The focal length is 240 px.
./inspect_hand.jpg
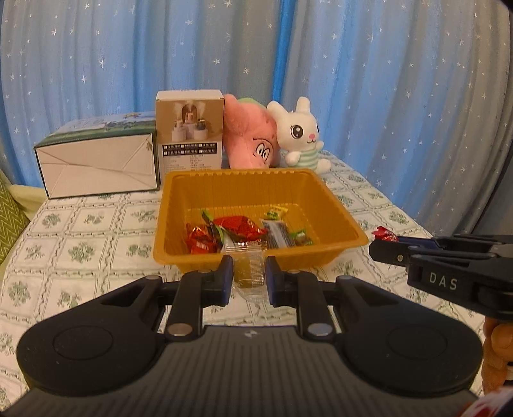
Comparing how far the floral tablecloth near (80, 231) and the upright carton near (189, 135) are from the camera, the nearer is the floral tablecloth.
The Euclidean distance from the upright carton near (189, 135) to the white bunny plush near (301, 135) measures 231 mm.
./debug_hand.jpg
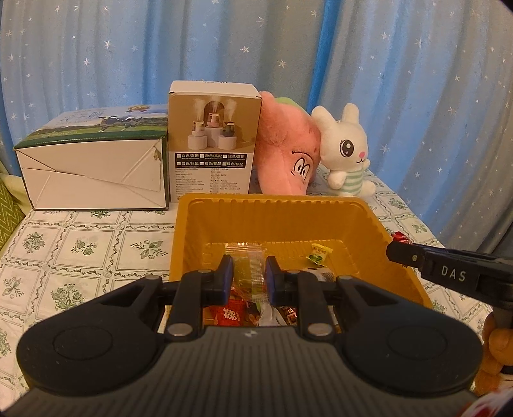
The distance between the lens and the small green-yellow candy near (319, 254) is 320 mm.
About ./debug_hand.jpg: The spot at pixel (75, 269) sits 246 mm from the camera.
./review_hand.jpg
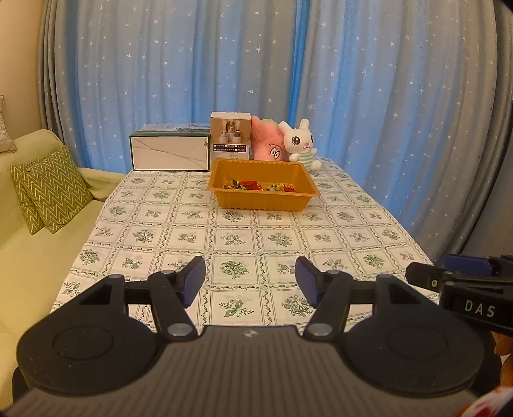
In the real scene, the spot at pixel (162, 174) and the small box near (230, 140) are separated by 254 mm, point to point.
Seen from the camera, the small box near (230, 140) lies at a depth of 779 mm.
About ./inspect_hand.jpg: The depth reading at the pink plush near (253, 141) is 502 mm.
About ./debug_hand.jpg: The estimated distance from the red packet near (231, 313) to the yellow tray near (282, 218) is 156 mm.
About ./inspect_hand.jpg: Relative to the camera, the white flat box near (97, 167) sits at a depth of 403 mm.
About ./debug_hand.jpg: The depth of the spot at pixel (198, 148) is 345 mm.
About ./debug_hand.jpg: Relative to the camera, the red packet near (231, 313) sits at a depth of 217 mm.
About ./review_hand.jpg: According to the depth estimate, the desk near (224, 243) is 502 mm from the camera.
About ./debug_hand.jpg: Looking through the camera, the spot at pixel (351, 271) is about 315 mm away.
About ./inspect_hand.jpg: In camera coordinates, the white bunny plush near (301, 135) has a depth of 485 mm.
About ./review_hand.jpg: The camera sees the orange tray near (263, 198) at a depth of 585 mm.
